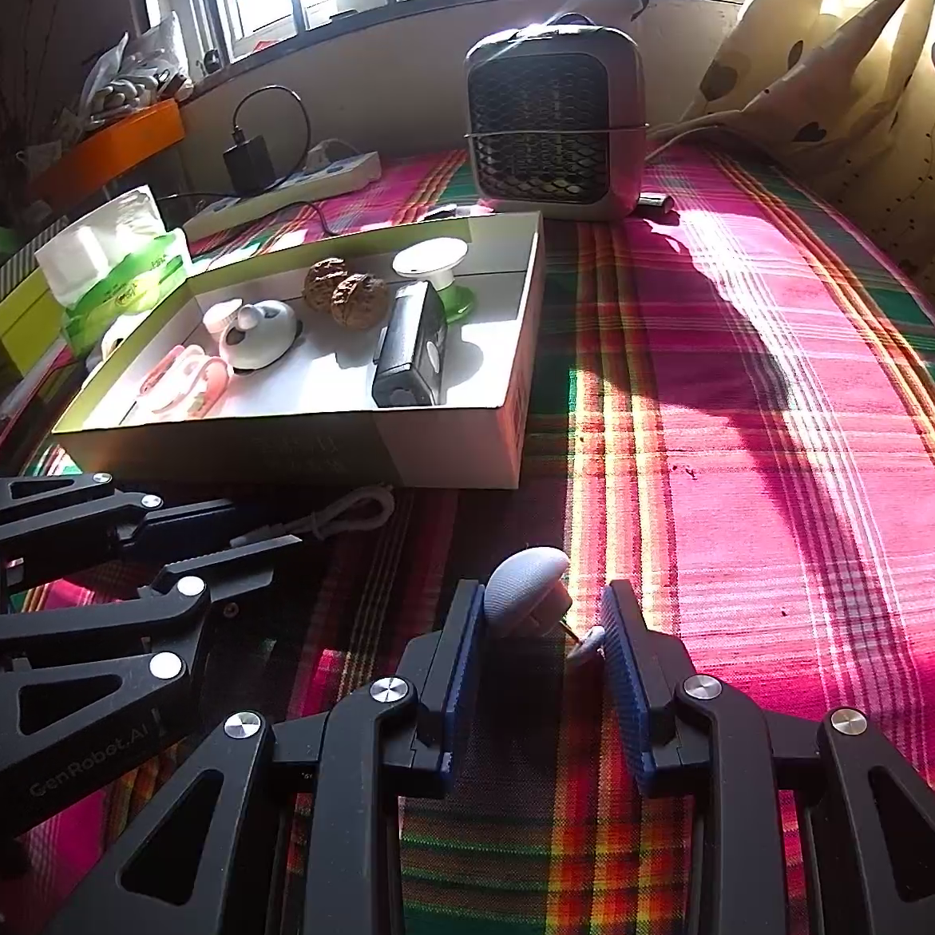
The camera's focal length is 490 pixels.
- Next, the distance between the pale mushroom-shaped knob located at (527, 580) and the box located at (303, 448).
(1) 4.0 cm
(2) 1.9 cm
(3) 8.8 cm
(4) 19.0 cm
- 3
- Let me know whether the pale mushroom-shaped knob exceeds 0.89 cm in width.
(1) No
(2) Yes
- 2
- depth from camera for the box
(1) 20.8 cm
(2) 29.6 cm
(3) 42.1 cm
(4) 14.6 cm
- 4
